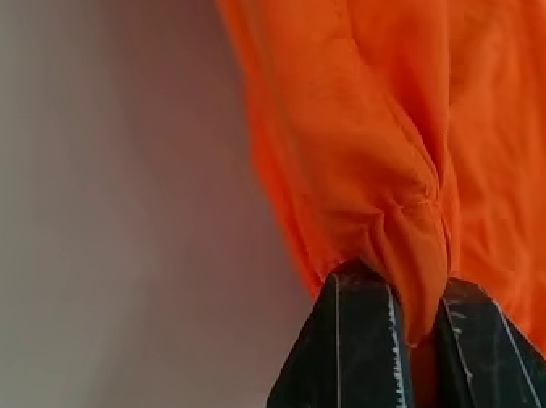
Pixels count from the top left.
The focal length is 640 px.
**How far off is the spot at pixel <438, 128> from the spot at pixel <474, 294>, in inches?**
Estimated: 1.1 in.

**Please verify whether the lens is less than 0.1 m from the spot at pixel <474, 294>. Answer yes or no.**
yes

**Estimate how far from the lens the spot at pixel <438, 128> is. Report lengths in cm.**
I'd estimate 9.5 cm.

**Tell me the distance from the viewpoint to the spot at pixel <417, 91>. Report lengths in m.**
It's 0.095 m away.

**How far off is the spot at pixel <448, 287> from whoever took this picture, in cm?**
Depth: 7.8 cm.

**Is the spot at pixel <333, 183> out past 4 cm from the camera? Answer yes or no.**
yes

